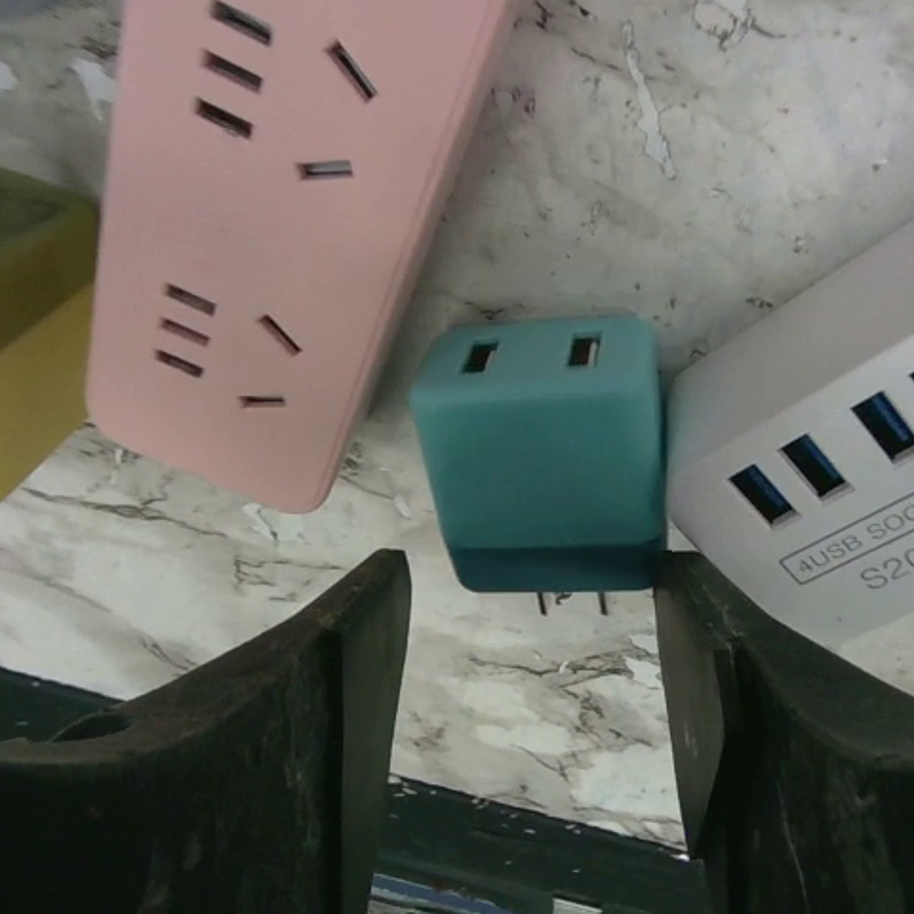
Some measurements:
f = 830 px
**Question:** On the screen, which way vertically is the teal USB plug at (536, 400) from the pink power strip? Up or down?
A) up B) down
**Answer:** B)

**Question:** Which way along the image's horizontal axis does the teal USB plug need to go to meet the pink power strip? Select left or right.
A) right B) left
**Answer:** B)

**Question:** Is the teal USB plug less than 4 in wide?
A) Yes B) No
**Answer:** A)

